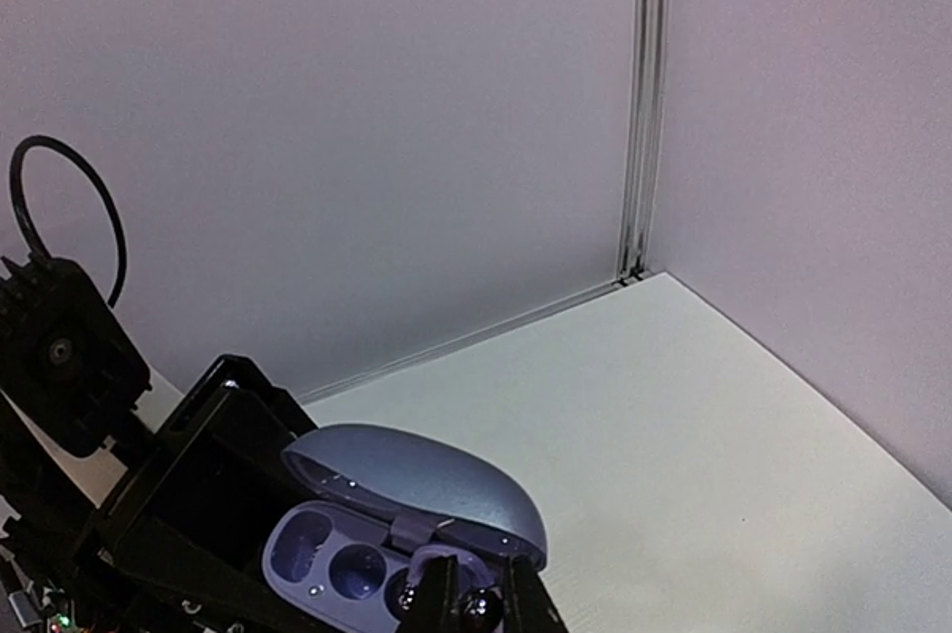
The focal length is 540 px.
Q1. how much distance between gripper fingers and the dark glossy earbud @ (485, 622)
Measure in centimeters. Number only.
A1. 1.1

